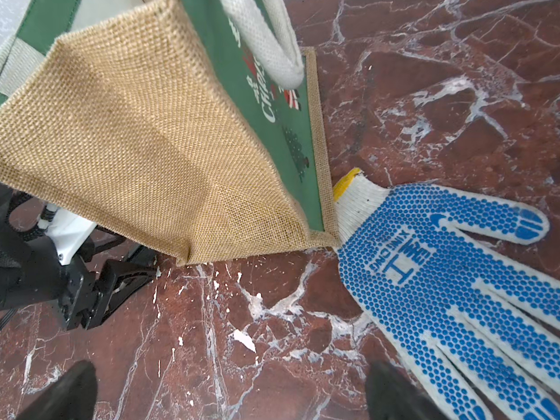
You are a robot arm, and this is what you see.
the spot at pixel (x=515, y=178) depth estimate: 0.293 metres
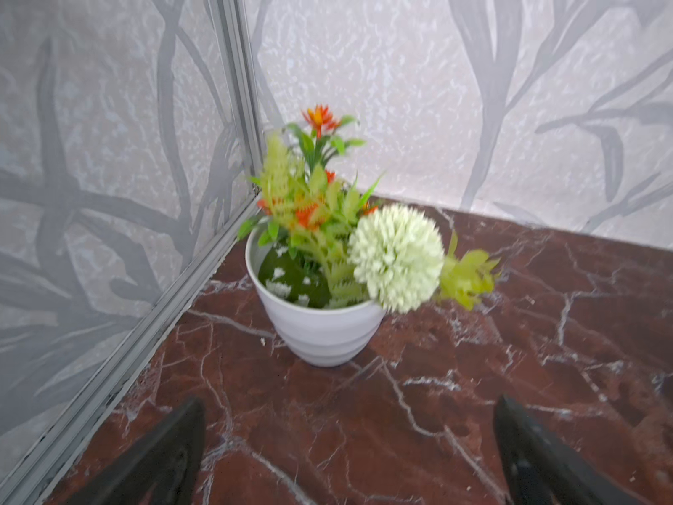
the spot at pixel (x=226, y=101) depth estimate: 0.448 metres
